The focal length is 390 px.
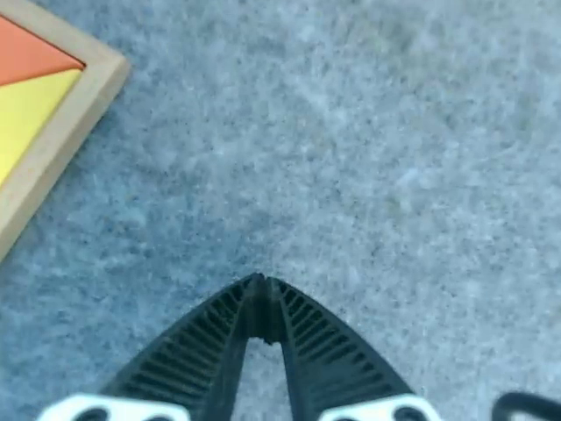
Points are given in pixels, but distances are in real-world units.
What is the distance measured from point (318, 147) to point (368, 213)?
29 mm

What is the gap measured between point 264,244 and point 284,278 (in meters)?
0.014

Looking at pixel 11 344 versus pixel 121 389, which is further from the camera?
pixel 11 344

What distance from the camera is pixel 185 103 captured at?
0.142 m

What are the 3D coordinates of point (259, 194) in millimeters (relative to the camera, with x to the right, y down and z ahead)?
(-11, -6, 138)

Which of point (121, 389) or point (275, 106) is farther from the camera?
point (275, 106)

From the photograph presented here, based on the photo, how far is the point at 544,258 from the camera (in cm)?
13.6

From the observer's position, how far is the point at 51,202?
137 millimetres

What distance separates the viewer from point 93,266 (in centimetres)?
13.4

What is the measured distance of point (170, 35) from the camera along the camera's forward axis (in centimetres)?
14.5

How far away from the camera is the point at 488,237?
0.137 m

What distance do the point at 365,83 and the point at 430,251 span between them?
6.4 centimetres

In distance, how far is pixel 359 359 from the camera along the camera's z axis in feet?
0.295

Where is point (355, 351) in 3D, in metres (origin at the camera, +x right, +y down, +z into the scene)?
(0.015, 0.032, 0.092)

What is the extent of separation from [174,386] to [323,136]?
0.307 feet

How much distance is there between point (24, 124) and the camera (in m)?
0.131

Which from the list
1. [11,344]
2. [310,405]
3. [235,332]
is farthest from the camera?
[11,344]

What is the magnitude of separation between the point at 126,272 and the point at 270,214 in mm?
52

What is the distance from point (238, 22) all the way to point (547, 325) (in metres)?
0.151

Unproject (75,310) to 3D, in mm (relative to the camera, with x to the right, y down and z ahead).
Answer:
(-71, 33, 132)

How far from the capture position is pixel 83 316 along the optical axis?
0.433 feet

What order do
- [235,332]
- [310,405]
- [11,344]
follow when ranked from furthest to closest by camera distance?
1. [11,344]
2. [235,332]
3. [310,405]
